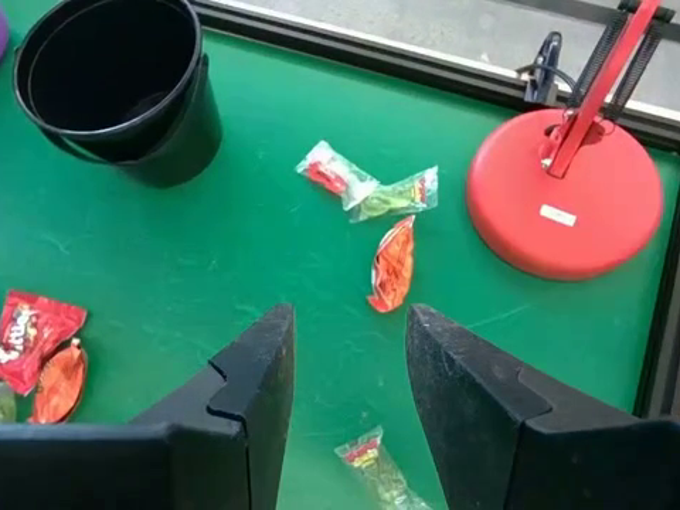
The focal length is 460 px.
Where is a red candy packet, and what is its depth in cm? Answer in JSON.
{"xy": [41, 320], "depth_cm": 38.8}
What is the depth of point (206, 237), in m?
0.412
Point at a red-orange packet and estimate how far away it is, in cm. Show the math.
Position in the image: (394, 261)
Edge pixels: (385, 313), (401, 220)
Apparent size = √((401 - 385)² + (313 - 220)²) = 94 px
Actual size ≈ 7.6 cm
Distance from the camera = focal length · actual size / apparent size = 460 · 7.6 / 94 = 37.2 cm
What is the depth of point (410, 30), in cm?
149.9
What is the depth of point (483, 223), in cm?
37.2
